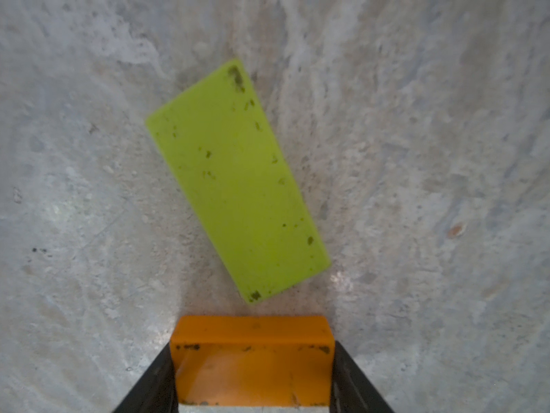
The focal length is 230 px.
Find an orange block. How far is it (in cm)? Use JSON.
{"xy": [243, 360], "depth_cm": 8.0}
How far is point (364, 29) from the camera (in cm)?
6.8
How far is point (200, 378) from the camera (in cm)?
8.3
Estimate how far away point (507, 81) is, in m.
0.070
